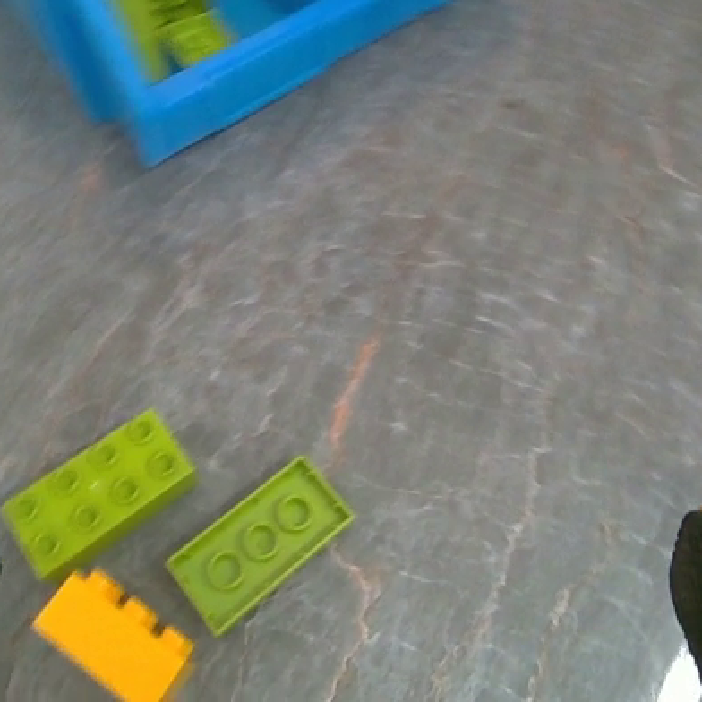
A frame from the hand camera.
Query: Guess how far the three-stud olive-green plastic brick near (138, 470) is from the lens. A rough figure will do. Spell it out.
Result: Ten inches
Query: Which way must you shift to be aligned with the three-stud olive-green plastic brick near (138, 470): left or right?
Result: Left
Query: What forward distance along the gripper's pointing direction separates the fingertips from the small orange plastic brick near (106, 631)? A rough figure will do. Spell it out.
Result: Three inches
Query: Is the arm lined up on the small orange plastic brick near (106, 631), give or take 2 inches?
Result: No
